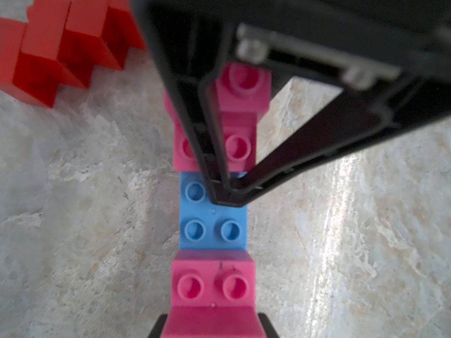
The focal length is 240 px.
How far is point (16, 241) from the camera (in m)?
0.147
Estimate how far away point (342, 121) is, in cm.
6.1
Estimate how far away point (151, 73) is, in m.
0.153
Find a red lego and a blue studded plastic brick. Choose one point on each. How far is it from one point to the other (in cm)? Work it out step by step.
Red lego: pixel (6, 68), depth: about 12.1 cm
Blue studded plastic brick: pixel (211, 225), depth: about 10.7 cm
Offset in the image plane: about 12.8 cm
Depth offset = 12.1 - 10.7 = 1.4 cm
Total distance = sqrt(offset in the image plane^2 + depth offset^2) = sqrt(12.8^2 + 1.4^2) = 12.9 cm
